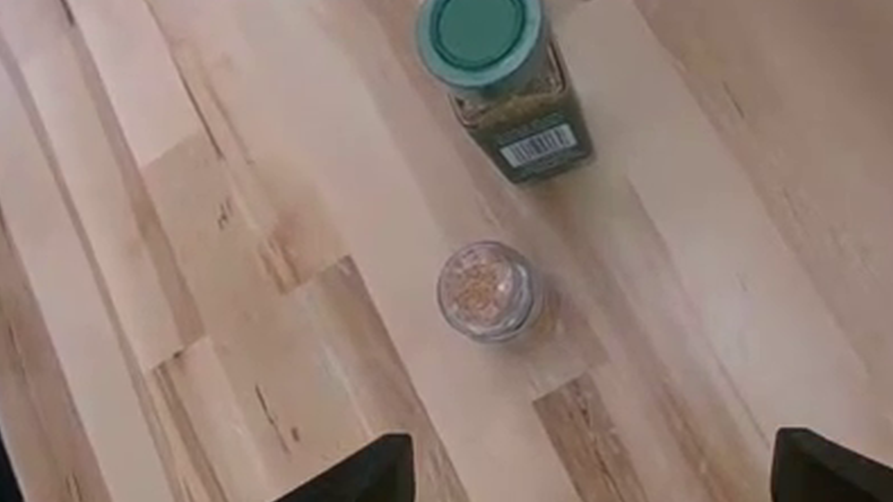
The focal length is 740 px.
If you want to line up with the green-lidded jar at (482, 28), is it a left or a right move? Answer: Left.
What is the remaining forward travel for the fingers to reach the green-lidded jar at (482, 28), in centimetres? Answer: 17 cm.
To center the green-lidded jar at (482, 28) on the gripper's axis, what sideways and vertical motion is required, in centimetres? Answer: Left: 3 cm, up: 7 cm.
